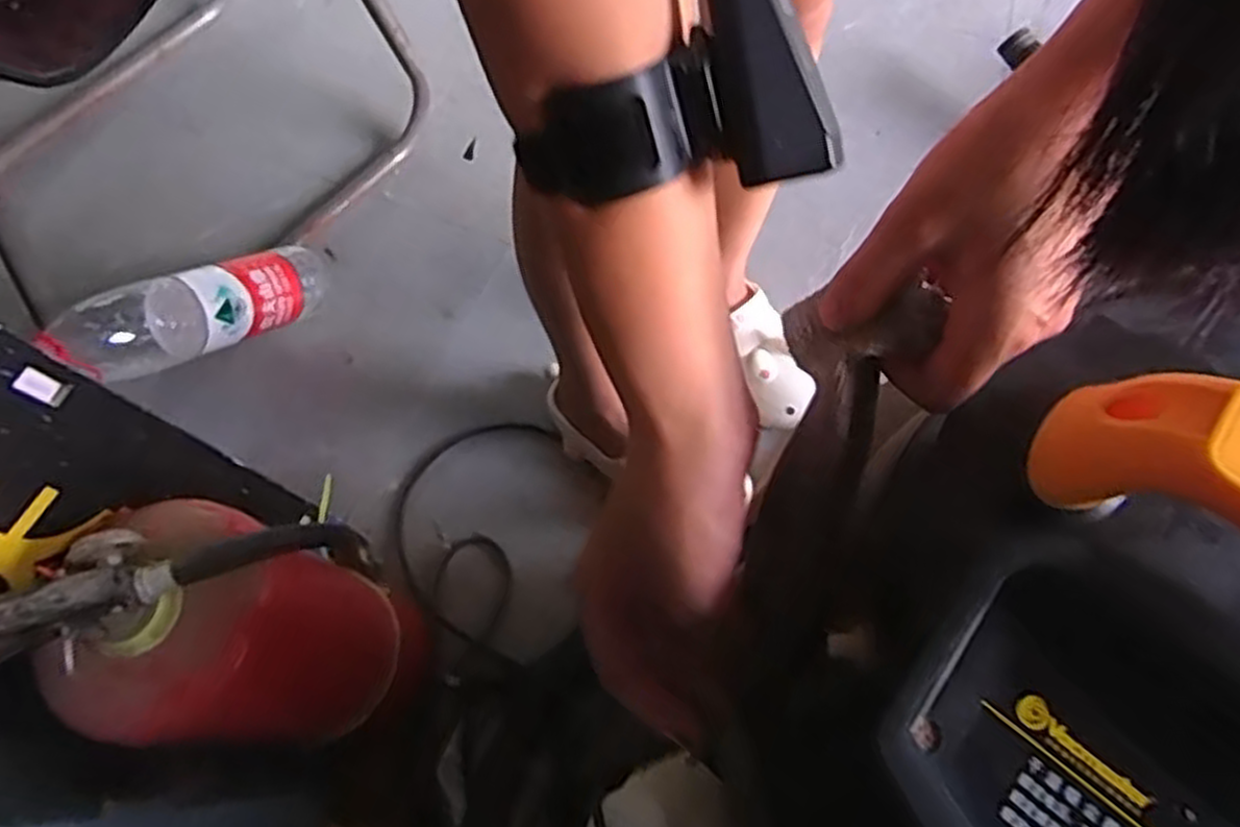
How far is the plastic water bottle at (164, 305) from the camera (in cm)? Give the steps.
Edges: (37, 345), (329, 260)
True size ≈ 30.7 cm
Size in pixels = √((329 − 37)² + (345 − 260)²) = 304 px
Focal length ≈ 810 px
Depth = focal length × true size / size in pixels = 810 × 30.7 / 304 = 81.8 cm
